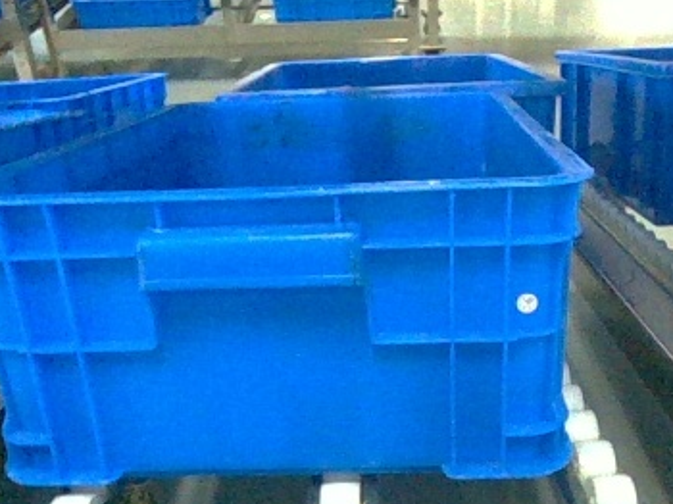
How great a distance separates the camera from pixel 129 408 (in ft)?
1.331

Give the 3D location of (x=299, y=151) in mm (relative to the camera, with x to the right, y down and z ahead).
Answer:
(-36, -98, 779)

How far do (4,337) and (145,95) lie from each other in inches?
29.34

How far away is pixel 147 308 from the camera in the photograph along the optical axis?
0.382 metres

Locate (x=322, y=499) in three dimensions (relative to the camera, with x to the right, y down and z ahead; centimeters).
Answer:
(-0.8, 13.4, 40.6)

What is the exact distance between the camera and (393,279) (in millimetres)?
368

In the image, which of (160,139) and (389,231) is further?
(160,139)

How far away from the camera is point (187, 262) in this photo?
0.360 meters

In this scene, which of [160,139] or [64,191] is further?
[160,139]

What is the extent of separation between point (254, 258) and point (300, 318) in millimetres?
42

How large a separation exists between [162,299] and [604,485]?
24.7cm

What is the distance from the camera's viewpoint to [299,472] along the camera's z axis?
1.351ft

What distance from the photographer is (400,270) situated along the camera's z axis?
0.366 meters

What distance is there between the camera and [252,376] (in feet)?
1.289

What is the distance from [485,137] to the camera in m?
0.756

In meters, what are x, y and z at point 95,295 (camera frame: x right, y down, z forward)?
(-0.118, 0.022, 0.385)

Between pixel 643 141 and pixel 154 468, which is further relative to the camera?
pixel 643 141

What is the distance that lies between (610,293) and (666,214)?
0.803ft

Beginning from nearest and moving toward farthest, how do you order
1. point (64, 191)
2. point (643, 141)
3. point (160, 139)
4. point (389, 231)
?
point (389, 231), point (64, 191), point (160, 139), point (643, 141)

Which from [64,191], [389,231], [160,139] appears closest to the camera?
[389,231]

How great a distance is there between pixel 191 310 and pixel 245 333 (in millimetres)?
28

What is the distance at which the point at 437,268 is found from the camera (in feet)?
1.196

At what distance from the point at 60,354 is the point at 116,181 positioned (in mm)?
233
